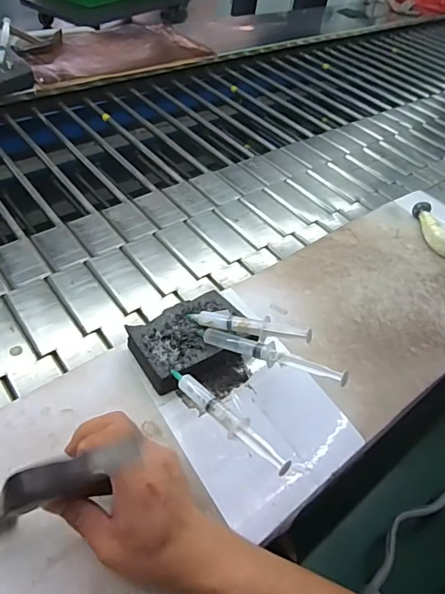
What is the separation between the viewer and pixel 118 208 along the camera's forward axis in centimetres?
77.9

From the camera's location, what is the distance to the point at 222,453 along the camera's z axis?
1.537ft

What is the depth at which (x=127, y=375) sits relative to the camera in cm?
50.0

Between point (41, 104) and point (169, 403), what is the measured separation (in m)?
0.832

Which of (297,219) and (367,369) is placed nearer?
(367,369)

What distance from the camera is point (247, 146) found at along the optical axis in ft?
3.378

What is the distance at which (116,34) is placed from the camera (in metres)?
1.208

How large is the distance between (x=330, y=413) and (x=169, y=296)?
279 mm

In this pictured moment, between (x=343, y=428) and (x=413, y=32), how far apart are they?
1954mm

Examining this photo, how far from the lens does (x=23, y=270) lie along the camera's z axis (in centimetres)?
65.8

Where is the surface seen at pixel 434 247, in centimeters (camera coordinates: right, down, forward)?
(33.3, -8.0, 73.1)

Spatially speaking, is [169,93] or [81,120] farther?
[169,93]

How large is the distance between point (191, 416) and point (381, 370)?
239 mm

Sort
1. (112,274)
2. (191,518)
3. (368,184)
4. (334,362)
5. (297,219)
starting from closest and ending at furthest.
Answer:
(191,518) → (334,362) → (112,274) → (297,219) → (368,184)

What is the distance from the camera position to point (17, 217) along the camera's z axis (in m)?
1.043

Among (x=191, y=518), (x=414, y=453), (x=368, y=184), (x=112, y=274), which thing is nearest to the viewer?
(x=191, y=518)

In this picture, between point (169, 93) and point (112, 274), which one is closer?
point (112, 274)

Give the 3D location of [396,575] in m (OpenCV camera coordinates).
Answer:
(0.378, 0.606, 1.038)

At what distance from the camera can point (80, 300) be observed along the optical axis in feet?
2.076

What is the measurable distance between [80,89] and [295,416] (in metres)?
0.950

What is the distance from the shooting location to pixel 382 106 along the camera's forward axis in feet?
4.077

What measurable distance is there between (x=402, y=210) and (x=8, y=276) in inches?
25.91

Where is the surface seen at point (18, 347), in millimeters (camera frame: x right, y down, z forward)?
(-260, 64, 567)
